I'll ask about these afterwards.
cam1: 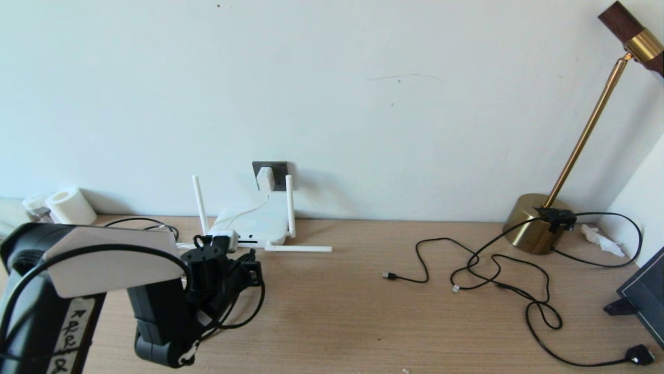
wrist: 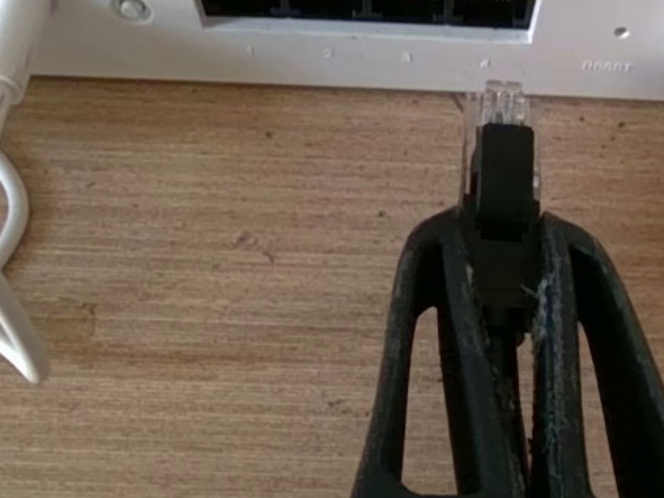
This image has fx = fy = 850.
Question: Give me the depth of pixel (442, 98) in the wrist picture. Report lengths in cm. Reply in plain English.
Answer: That's 17.5 cm.

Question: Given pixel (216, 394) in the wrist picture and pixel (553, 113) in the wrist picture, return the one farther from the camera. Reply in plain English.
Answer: That would be pixel (553, 113) in the wrist picture.

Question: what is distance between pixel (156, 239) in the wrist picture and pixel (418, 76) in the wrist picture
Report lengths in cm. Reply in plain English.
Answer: Somewhere around 6.2 cm.

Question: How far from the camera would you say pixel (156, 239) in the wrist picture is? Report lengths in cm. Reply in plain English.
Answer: It's 16.4 cm away.

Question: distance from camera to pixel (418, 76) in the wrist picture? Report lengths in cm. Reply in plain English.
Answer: The depth is 17.2 cm.

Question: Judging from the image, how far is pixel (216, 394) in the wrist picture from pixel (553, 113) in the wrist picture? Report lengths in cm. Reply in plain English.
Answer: 8.9 cm

